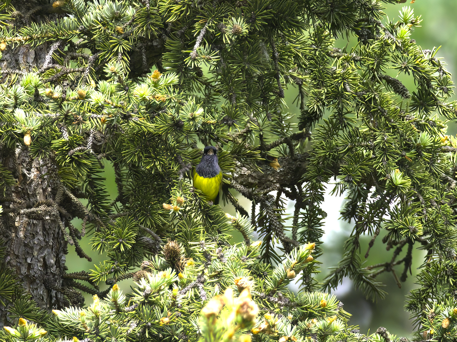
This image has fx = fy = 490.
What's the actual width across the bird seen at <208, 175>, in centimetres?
5.1
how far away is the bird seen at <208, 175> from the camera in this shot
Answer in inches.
34.7
